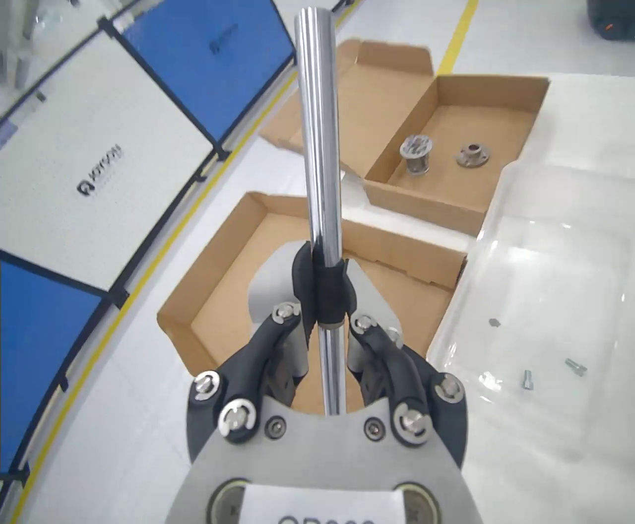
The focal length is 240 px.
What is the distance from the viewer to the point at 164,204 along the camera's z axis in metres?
1.600

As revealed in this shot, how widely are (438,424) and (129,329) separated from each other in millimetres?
1762

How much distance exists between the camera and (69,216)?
48.91 inches

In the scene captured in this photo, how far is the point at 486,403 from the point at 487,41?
198.7 cm

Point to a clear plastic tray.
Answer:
[571,277]

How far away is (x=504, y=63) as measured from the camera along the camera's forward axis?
114.4 cm

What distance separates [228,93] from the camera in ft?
5.799

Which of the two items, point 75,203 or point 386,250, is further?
point 75,203

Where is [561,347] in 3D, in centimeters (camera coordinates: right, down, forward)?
(30.4, 10.3, 26.7)

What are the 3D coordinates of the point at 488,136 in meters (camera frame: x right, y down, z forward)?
(0.331, -0.238, 0.426)

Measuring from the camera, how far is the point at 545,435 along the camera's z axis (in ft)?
0.779

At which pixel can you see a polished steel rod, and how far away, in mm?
(322, 149), 103 mm

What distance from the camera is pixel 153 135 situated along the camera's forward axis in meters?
1.471

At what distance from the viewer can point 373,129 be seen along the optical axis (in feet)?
1.491

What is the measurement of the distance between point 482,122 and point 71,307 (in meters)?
2.011

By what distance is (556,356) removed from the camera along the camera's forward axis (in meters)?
0.265

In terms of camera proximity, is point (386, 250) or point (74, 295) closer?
point (386, 250)

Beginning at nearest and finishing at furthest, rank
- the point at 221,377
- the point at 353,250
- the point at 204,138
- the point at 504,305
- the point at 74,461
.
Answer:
the point at 221,377 → the point at 504,305 → the point at 353,250 → the point at 74,461 → the point at 204,138

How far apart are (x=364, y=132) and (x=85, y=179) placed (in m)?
1.633
